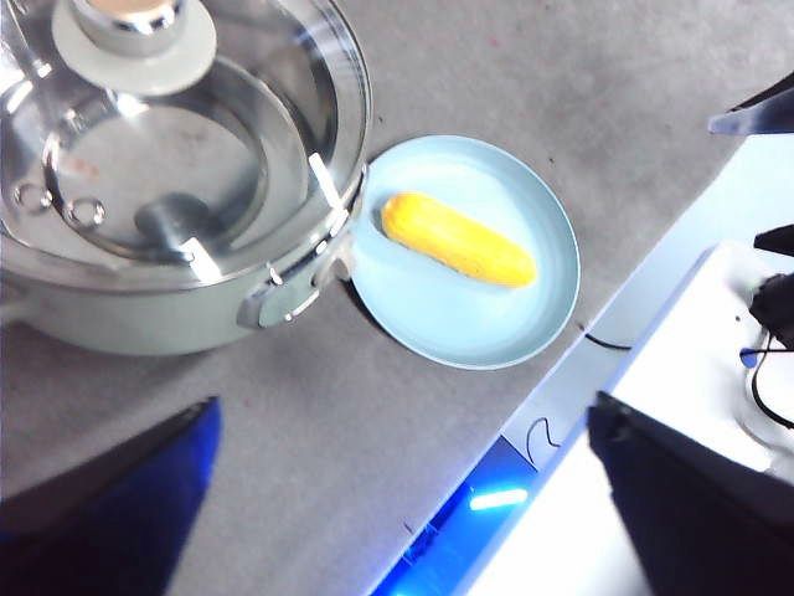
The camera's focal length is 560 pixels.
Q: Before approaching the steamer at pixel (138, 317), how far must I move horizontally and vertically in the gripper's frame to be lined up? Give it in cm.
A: left 13.3 centimeters and down 3.5 centimeters
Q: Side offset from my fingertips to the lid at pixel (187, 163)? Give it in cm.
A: left 14.7 centimeters
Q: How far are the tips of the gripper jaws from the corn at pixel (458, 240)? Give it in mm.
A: roughly 306 millimeters
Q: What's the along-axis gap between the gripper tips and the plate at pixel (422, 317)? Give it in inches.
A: roughly 11.2 inches
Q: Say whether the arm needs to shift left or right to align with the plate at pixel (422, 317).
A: right
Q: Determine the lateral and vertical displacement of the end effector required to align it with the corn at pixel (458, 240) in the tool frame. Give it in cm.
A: right 4.0 centimeters and down 3.6 centimeters
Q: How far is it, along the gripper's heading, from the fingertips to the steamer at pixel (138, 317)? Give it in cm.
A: roughly 14.5 centimeters
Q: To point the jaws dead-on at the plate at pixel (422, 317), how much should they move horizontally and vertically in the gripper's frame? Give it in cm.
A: right 1.3 centimeters and down 9.3 centimeters
